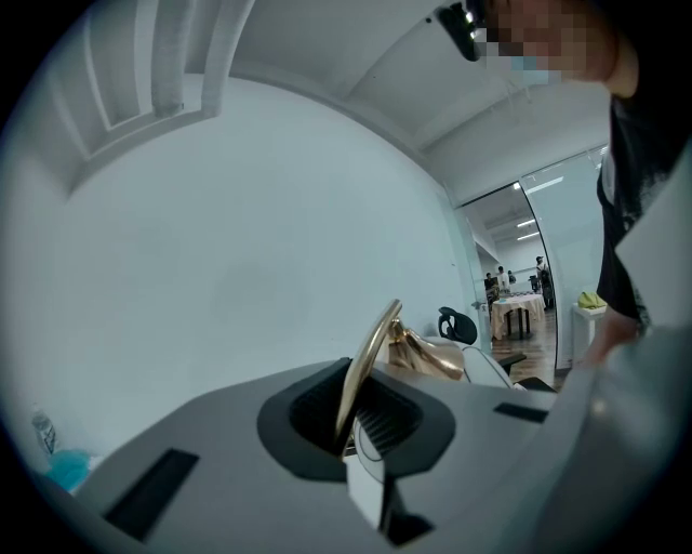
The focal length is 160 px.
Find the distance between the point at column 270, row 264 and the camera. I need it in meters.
0.469 m
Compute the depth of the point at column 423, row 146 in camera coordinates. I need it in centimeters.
189.8 cm
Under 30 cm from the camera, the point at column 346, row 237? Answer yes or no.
No
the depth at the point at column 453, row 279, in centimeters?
125.3 cm
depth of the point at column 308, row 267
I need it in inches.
21.3 in
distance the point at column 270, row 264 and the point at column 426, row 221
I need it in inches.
46.1 in
